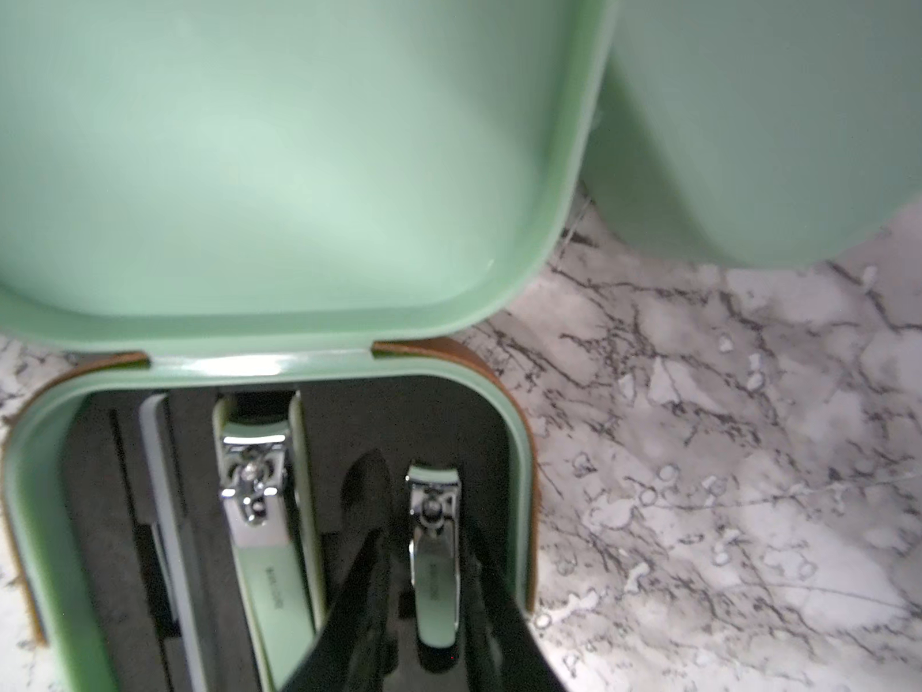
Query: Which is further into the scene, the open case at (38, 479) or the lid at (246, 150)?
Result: the open case
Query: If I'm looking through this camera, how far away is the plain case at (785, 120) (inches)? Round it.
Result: about 3 inches
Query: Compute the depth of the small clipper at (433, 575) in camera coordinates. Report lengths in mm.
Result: about 97 millimetres
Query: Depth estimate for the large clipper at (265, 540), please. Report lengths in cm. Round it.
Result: about 9 centimetres
